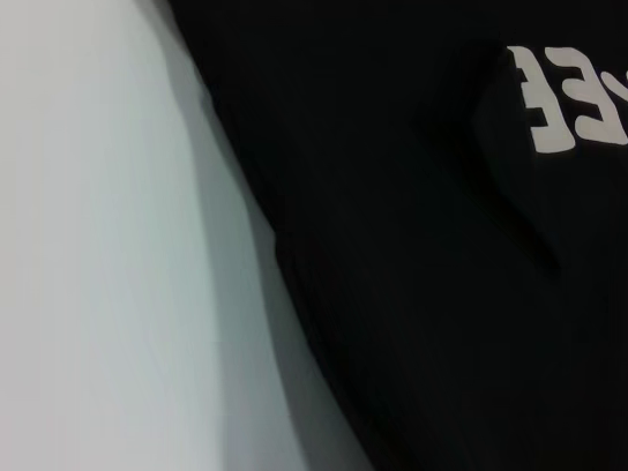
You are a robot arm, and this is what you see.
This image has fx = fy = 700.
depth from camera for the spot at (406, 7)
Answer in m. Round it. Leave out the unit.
0.29
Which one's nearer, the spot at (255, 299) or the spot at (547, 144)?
spot at (255, 299)
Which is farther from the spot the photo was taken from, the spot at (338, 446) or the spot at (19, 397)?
spot at (338, 446)
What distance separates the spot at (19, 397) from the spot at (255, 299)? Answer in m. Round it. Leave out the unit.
0.07
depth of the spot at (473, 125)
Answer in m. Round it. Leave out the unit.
0.28
